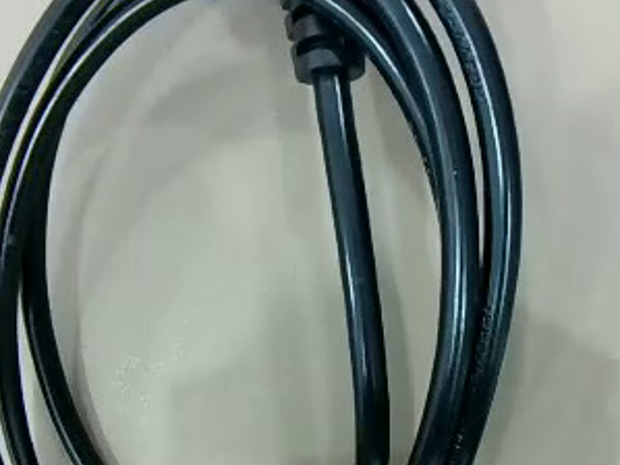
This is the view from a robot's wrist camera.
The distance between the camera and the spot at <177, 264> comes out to 151 millimeters.
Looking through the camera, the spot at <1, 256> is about 142 millimeters away.
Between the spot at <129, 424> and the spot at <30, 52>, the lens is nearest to the spot at <30, 52>.
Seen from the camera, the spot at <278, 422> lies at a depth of 152 millimeters.
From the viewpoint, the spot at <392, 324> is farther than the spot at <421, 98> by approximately 21 millimeters.
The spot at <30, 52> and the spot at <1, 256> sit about 40 millimeters from each other.
